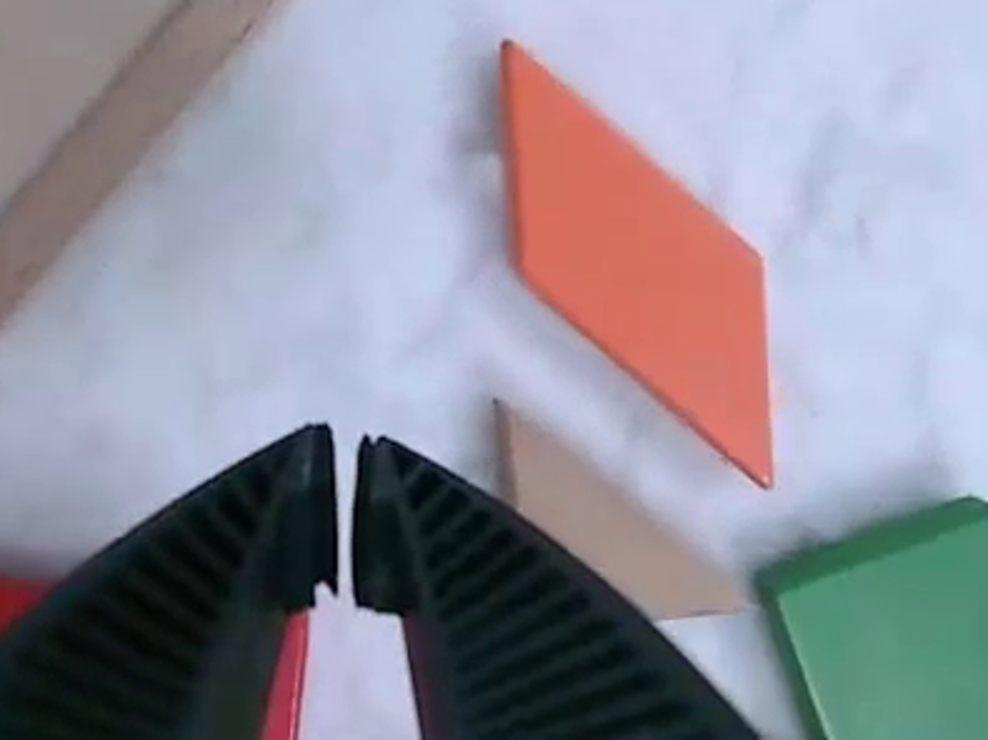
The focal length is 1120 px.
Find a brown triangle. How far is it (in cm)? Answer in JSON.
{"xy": [636, 553], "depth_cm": 16.7}
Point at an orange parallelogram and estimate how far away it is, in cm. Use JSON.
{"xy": [614, 241], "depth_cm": 16.2}
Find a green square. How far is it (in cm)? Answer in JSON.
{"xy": [904, 623], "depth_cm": 16.4}
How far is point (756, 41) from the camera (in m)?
0.169
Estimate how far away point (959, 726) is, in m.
0.164
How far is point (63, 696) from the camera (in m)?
0.088
